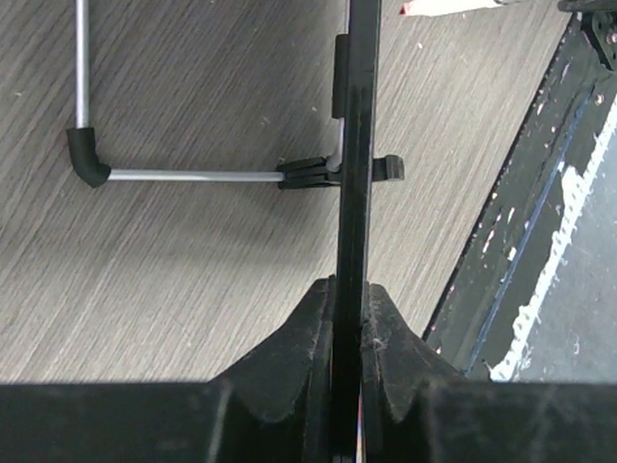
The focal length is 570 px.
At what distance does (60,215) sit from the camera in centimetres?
24.6

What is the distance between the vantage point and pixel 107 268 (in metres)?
0.261

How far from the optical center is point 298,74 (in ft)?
0.999

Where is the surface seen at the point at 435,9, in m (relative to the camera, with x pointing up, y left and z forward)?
(0.080, -0.046, 0.200)

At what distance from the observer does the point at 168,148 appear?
26.9 cm

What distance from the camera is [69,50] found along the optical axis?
0.237 metres

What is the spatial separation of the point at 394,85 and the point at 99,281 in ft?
0.676

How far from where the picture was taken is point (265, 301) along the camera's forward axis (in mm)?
317

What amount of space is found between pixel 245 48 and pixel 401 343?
222 millimetres

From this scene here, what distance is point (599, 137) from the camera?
51.6 cm

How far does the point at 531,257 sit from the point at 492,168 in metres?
0.100

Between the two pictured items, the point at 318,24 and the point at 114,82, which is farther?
the point at 318,24

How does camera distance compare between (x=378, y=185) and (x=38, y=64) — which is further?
(x=378, y=185)

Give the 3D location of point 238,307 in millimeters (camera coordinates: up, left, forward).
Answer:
(-40, 37, 306)

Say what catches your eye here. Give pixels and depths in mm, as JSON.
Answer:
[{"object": "thin metal leg", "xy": [81, 39], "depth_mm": 238}]

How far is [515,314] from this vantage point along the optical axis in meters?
0.473

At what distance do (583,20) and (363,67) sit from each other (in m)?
0.458

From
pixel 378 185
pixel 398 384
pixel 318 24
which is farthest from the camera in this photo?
pixel 378 185
